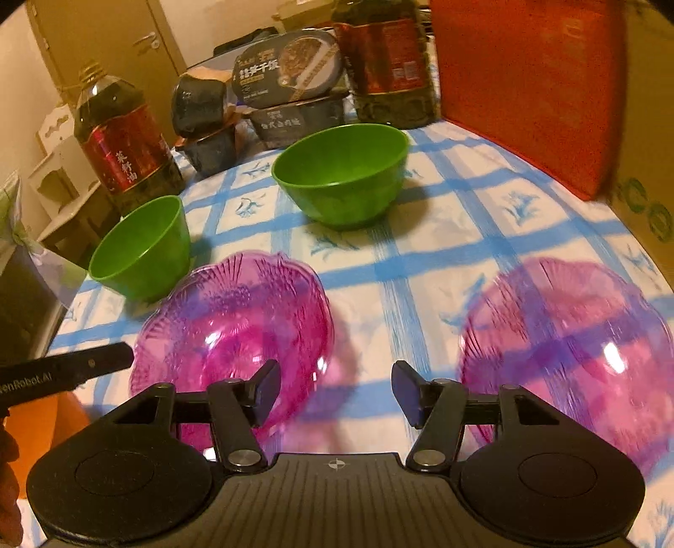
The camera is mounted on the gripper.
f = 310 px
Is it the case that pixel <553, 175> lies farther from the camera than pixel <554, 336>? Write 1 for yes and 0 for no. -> 1
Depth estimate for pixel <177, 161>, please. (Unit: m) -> around 0.69 m
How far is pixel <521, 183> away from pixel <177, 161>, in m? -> around 0.76 m
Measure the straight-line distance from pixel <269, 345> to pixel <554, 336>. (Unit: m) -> around 0.24 m
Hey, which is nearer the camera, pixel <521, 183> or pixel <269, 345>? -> pixel <269, 345>
